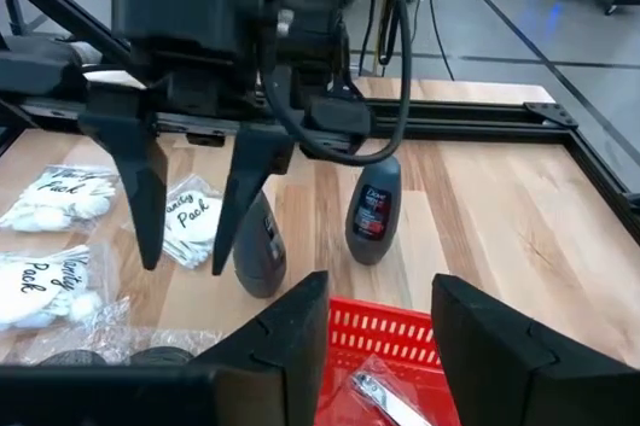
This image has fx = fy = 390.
(1) Could you tell me how far to the left or right the red basket at (382, 331) is from the fingers? Tell me briefly.
Solution: 18 mm to the right, approximately.
(2) if the hand moves 400 mm straight ahead, does it still fall short of the dark bottle at (376, 199)
Solution: no
(3) What's the approach-axis offset to the red basket at (382, 331) from the fingertips? Tell me briefly.
Solution: Estimated 152 mm.
(4) In the wrist cam view, is the red basket at (382, 331) up or down from where the gripper points, and by how much? Tell me briefly.
Solution: Approximately 127 mm down.
